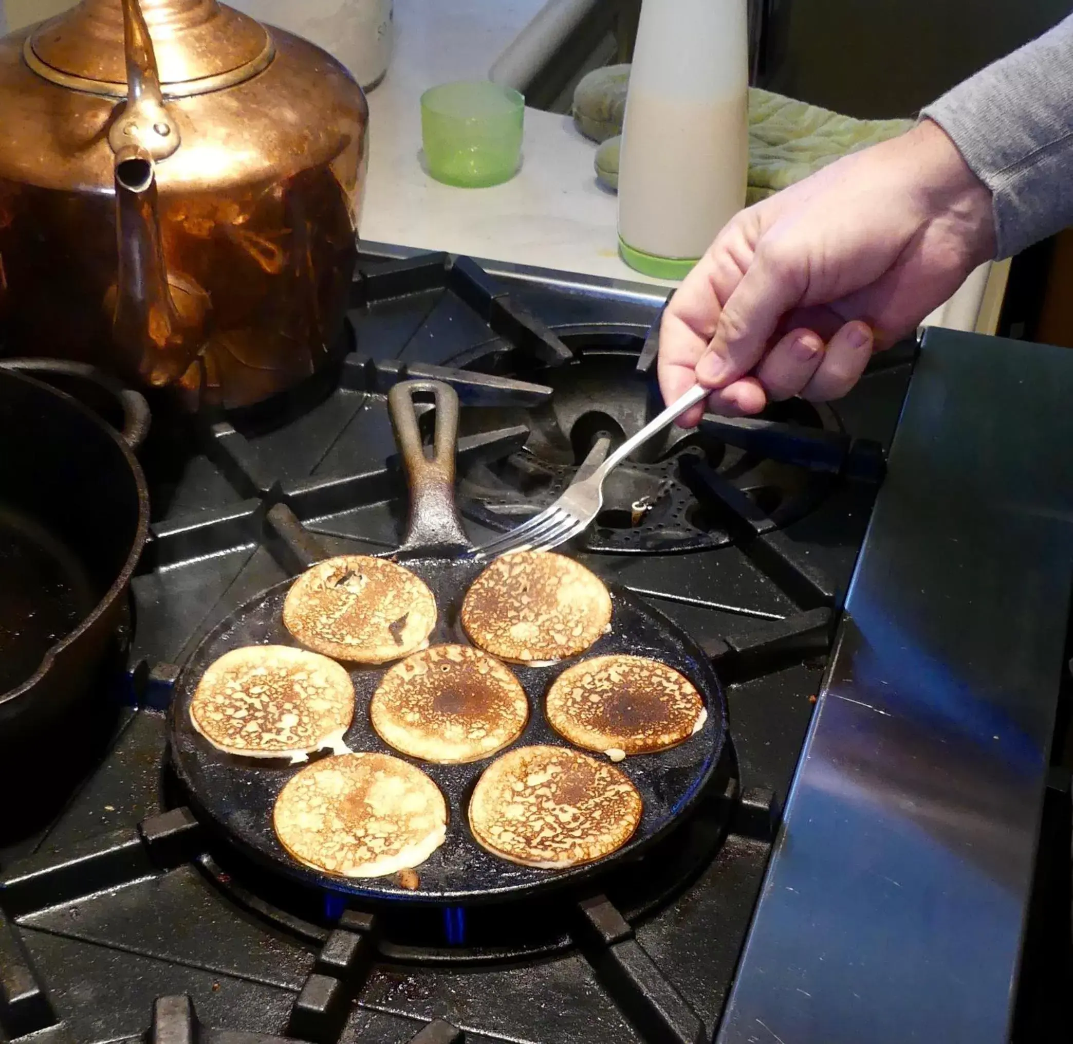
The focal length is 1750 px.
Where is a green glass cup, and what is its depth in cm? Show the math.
Pixel: (471, 132)
Opposite edges: (461, 80), (482, 187)
Apparent span = sqrt((482 - 461)^2 + (187 - 80)^2) = 109 px
True span ≈ 7.0 cm
Depth = focal length * true span / apparent span = 1750 * 7.0 / 109 = 112.4 cm
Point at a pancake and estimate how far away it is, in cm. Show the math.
Pixel: (361, 817)
Opposite edges: (273, 814), (446, 817)
Apparent span = sqrt((446 - 273)^2 + (817 - 814)^2) = 173 px
True span ≈ 6.7 cm
Depth = focal length * true span / apparent span = 1750 * 6.7 / 173 = 67.8 cm
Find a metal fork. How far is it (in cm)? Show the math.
Pixel: (583, 494)
Opposite edges: (473, 556), (707, 388)
Apparent span = sqrt((707 - 473)^2 + (556 - 388)^2) = 288 px
True span ≈ 13.5 cm
Depth = focal length * true span / apparent span = 1750 * 13.5 / 288 = 82.0 cm
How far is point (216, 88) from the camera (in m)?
0.787
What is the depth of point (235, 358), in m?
0.825
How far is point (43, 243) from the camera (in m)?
0.776
